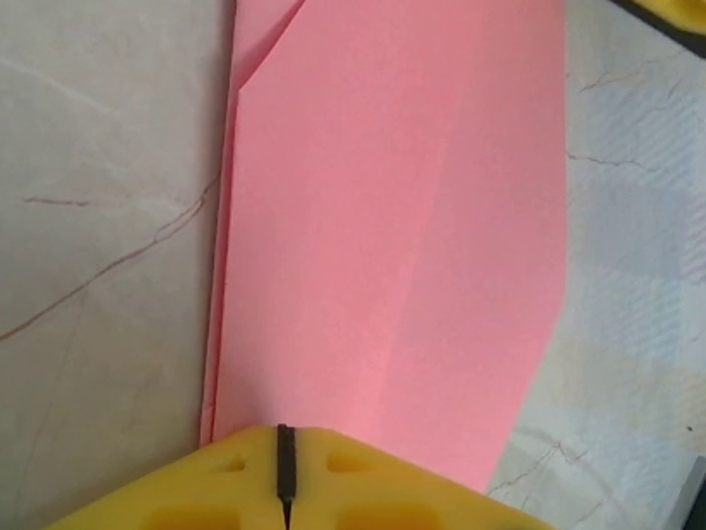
Q1. i need the depth for the spot at pixel (64, 52)
(in centimeters)
A1. 6.1 centimeters

Q2. how far is it the spot at pixel (237, 354) to the spot at pixel (302, 177)
(in centimeters)
A2. 2.5 centimeters

Q3. Compared with the spot at pixel (302, 177), is the spot at pixel (586, 307) closer to the camera?
A3. No

Q4. Which is nearer to us in this shot, the spot at pixel (237, 354) or the spot at pixel (460, 79)?
A4. The spot at pixel (237, 354)

Q5. Compared with the spot at pixel (209, 180), is the spot at pixel (641, 62) closer to the camera?
A5. No

Q6. Please estimate how far the spot at pixel (586, 307) lies from the spot at pixel (64, 52). (in centimeters)
A6. 17.2 centimeters

